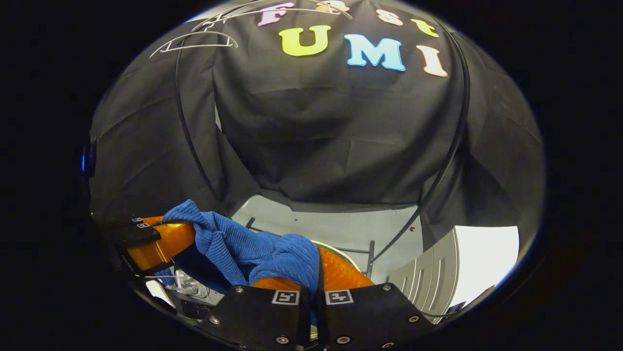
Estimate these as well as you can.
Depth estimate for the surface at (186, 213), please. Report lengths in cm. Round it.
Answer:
Maybe 12 cm.
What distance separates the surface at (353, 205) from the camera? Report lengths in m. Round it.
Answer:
Depth: 1.15 m.
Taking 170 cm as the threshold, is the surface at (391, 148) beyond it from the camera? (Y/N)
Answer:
N
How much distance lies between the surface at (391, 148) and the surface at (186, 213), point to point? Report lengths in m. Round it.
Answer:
Approximately 0.96 m.
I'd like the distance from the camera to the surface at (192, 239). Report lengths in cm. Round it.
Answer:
About 12 cm from the camera.
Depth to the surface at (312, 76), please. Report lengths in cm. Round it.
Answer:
The depth is 70 cm.
